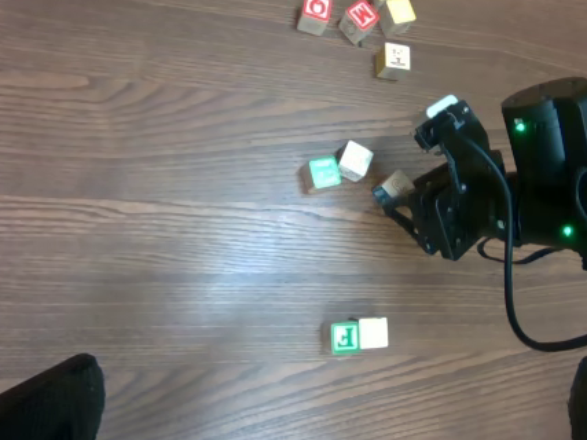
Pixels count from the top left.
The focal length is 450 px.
Are you pointing at the whitish block seen at <353, 161> closely enough that the miss is under 0.05 m? Reply YES or NO. NO
Looking at the image, is the green block seen at <345, 330> situated on the gripper's left or right? Right
Estimate how much forward motion is left before the fingertips come level with the whitish block seen at <353, 161>. In m, please. 0.383 m
Let me know the depth of the green block seen at <345, 330>. In m, please. 0.446 m
